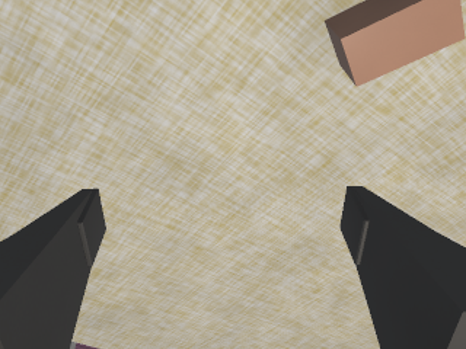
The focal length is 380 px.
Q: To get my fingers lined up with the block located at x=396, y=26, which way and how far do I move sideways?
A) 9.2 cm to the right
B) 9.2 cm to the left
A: A
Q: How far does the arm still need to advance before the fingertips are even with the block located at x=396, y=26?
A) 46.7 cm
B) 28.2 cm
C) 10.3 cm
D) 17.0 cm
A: C
